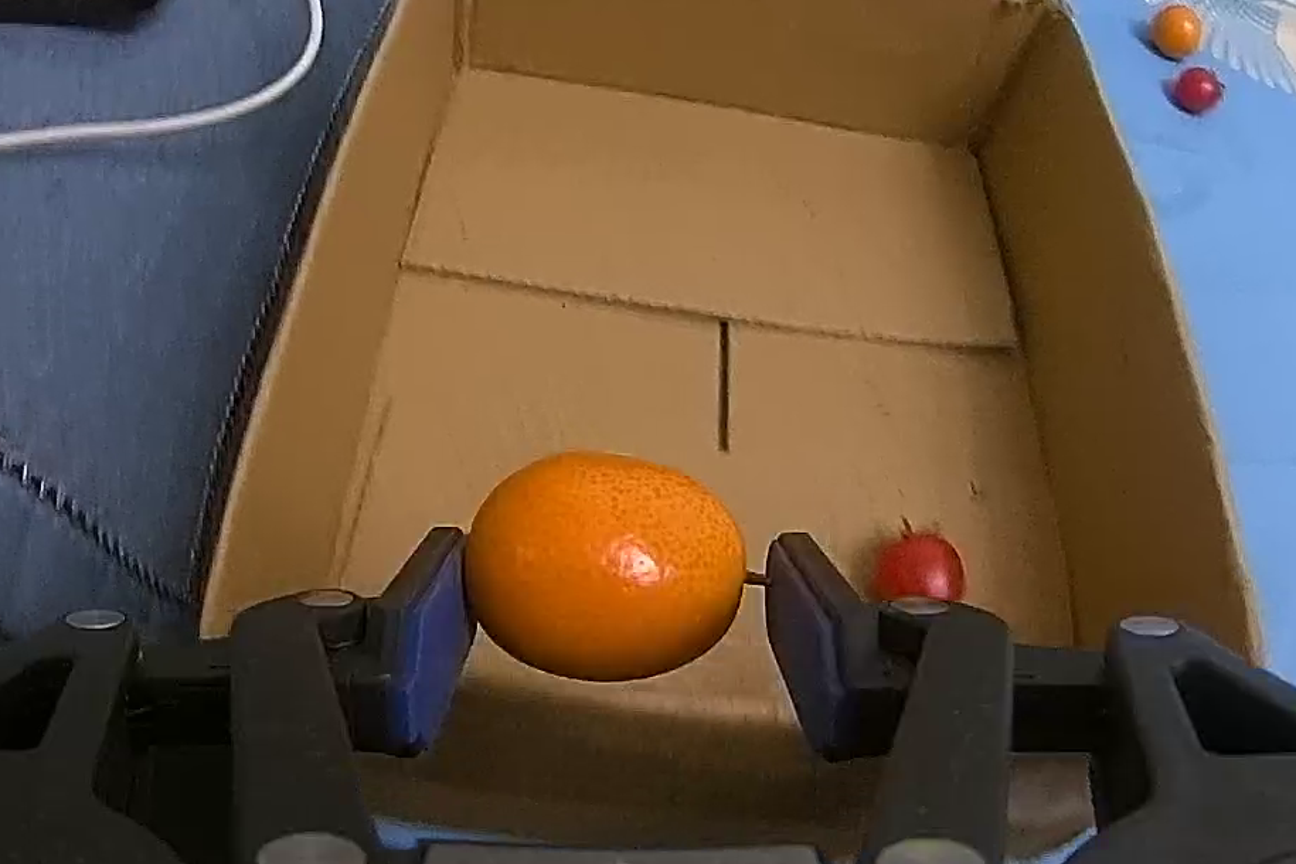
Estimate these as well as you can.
Input: Is the orange mandarin less than 0.018 m in width?
Output: no
Input: Using the open cardboard box at pixel (x=1096, y=262) as the anchor, which vertical direction in the image is the red cherry tomato at pixel (x=919, y=570)? Answer up or down.
Output: down
Input: Up or down in the image: which way must the open cardboard box at pixel (x=1096, y=262) move to reach the orange mandarin?
Output: down
Input: Would getting the red cherry tomato at pixel (x=919, y=570) to the orange mandarin involve moving it closer to the camera or farther from the camera?
Output: closer
Input: Which is true of the orange mandarin compared with the open cardboard box at pixel (x=1096, y=262): it is farther from the camera, or it is closer to the camera?
Output: closer
Input: From the viewpoint of the camera, is the orange mandarin to the right or left of the open cardboard box at pixel (x=1096, y=262)?
Output: left
